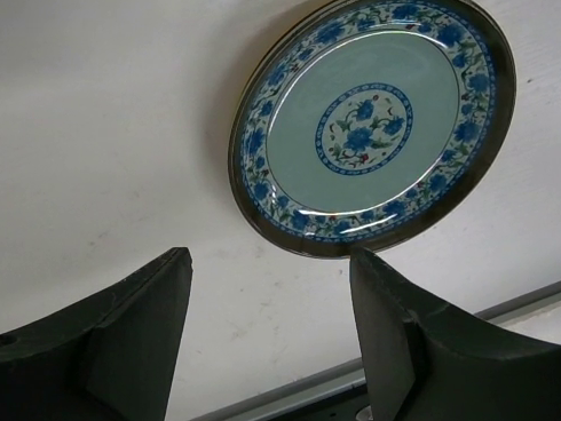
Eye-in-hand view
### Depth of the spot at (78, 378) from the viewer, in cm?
7.1cm

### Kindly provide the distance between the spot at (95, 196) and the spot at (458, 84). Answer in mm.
192mm

